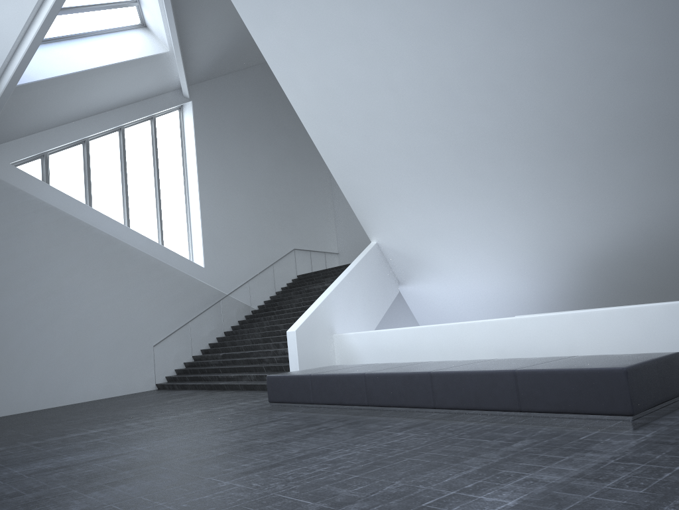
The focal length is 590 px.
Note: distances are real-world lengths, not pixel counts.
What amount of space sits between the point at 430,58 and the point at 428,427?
6929 millimetres

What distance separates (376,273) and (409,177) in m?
4.15

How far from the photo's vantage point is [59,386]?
1484cm

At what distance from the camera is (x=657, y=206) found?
10631 millimetres

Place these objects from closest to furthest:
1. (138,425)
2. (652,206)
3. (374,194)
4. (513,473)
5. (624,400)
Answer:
(513,473) < (624,400) < (138,425) < (652,206) < (374,194)

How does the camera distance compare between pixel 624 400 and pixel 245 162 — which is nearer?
pixel 624 400

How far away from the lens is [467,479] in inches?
169

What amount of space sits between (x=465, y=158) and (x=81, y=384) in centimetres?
1124

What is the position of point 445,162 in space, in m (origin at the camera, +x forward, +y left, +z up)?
(12.92, -2.34, 2.03)

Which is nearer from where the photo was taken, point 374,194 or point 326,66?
point 326,66

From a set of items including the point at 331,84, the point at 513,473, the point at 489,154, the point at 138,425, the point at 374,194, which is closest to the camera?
the point at 513,473

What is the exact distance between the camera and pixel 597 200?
11.3m

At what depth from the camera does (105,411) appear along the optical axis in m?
12.3

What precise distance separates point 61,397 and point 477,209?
444 inches

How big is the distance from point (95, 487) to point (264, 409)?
461 centimetres

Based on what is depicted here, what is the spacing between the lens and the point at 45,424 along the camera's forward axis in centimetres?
1090

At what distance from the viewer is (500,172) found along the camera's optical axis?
1222 cm

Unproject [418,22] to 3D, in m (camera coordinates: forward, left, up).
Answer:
(10.19, -1.36, 4.03)

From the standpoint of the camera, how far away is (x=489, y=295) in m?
16.8

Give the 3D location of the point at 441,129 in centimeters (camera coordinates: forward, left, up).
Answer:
(1213, -210, 258)

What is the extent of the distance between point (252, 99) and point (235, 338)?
9.95 meters

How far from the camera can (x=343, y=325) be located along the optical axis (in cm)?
1475
